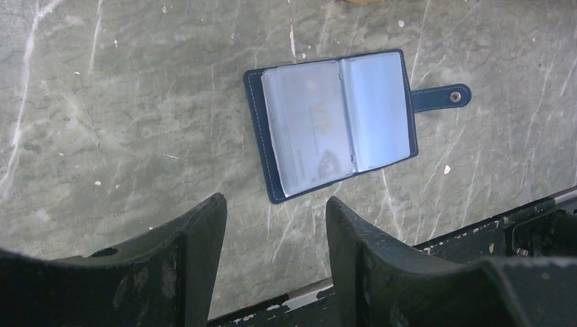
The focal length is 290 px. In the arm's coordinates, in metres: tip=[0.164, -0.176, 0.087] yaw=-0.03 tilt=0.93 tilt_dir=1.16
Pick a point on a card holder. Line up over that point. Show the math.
Card holder: at (335, 107)
Spot straight below the gripper: (231, 183)
Gap right in the image ≈ 0.081 m
Gap up in the image ≈ 0.061 m
Image right, in the arm's axes = (cos(yaw), sin(yaw)) = (cos(-0.03), sin(-0.03)) = (1.000, -0.030)
Image up, in the arm's axes = (-sin(yaw), cos(yaw)) = (0.030, 1.000)
Move = gap right × image right + gap up × image up = 0.081 × (1.000, -0.030) + 0.061 × (0.030, 1.000) = (0.083, 0.059) m
Goal = tip + move = (0.164, -0.176) + (0.083, 0.059) = (0.247, -0.117) m
Distance to move = √(0.083² + 0.059²) = 0.102 m
Already lined up (within 0.02 m)? 0.102 ≥ 0.02, so no
